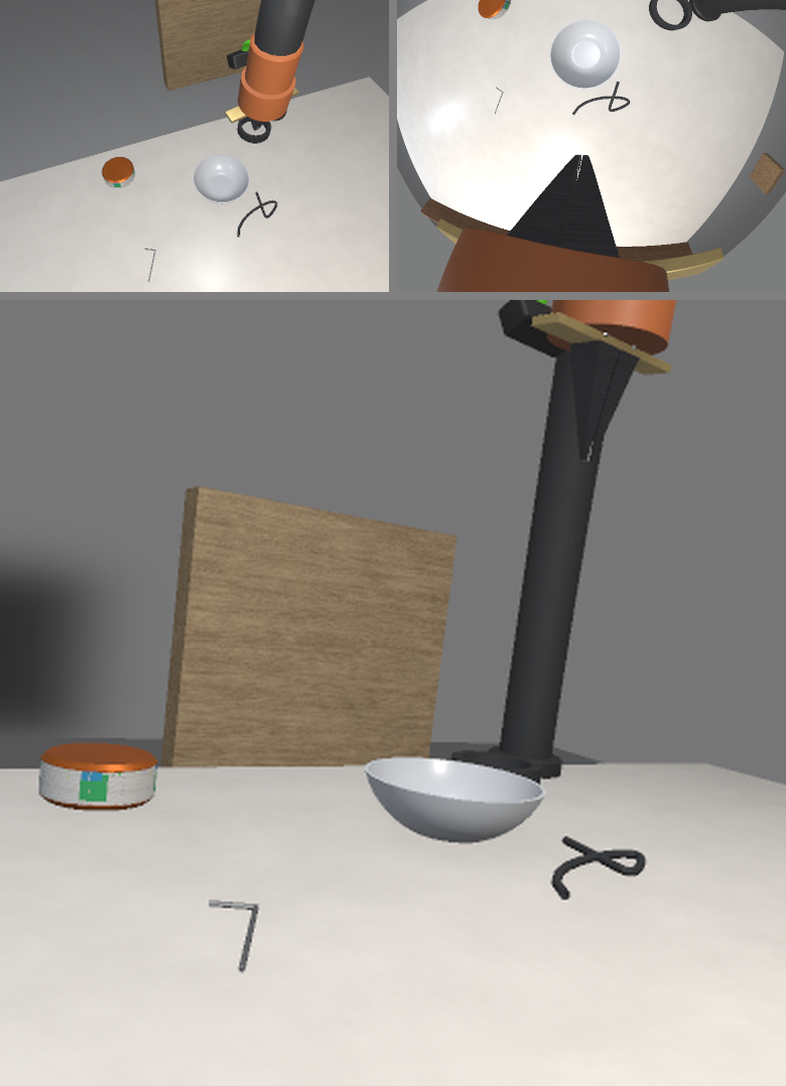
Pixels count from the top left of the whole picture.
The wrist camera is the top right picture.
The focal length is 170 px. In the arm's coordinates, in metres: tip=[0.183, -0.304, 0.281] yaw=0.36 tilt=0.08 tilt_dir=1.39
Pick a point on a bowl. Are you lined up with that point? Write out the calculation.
Bowl: pixel (584, 54)
Where the gripper would land: (595, 86)
Offset right in the picture ≈ -0.026 m
Offset up in the picture ≈ 0.067 m
Picture right, in the arm's axes = (cos(yaw), sin(yaw)) = (cos(0.36), sin(0.36)) = (0.936, 0.352)
Picture up, in the arm's axes = (-sin(yaw), cos(yaw)) = (-0.352, 0.936)
Move = offset right * picture right + offset up * picture up = -0.026 * (0.936, 0.352) + 0.067 * (-0.352, 0.936) = (-0.048, 0.054) m
Goal = tip + move = (0.183, -0.304) + (-0.048, 0.054) = (0.135, -0.250) m
Distance to move = sqrt((-0.048)^2 + 0.054^2) = 0.072 m
Lined up (within 0.02 m)? 0.072 >= 0.02, so no
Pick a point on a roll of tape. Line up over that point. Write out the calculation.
Roll of tape: pixel (681, 2)
Where the gripper would land: (595, 86)
Offset right in the picture ≈ 0.191 m
Offset up in the picture ≈ 0.215 m
Picture right, in the arm's axes = (cos(yaw), sin(yaw)) = (cos(0.36), sin(0.36)) = (0.936, 0.352)
Picture up, in the arm's axes = (-sin(yaw), cos(yaw)) = (-0.352, 0.936)
Move = offset right * picture right + offset up * picture up = 0.191 * (0.936, 0.352) + 0.215 * (-0.352, 0.936) = (0.103, 0.268) m
Goal = tip + move = (0.183, -0.304) + (0.103, 0.268) = (0.286, -0.036) m
Distance to move = sqrt(0.103^2 + 0.268^2) = 0.287 m
Lined up before moving (within 0.02 m)? 0.287 >= 0.02, so no
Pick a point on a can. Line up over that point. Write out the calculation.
Can: pixel (494, 2)
Where the gripper would land: (595, 86)
Offset right in the picture ≈ -0.240 m
Offset up in the picture ≈ 0.220 m
Picture right, in the arm's axes = (cos(yaw), sin(yaw)) = (cos(0.36), sin(0.36)) = (0.936, 0.352)
Picture up, in the arm's axes = (-sin(yaw), cos(yaw)) = (-0.352, 0.936)
Move = offset right * picture right + offset up * picture up = -0.240 * (0.936, 0.352) + 0.220 * (-0.352, 0.936) = (-0.302, 0.121) m
Goal = tip + move = (0.183, -0.304) + (-0.302, 0.121) = (-0.119, -0.183) m
Distance to move = sqrt((-0.302)^2 + 0.121^2) = 0.325 m
Lined up before moving (within 0.02 m)? 0.325 >= 0.02, so no
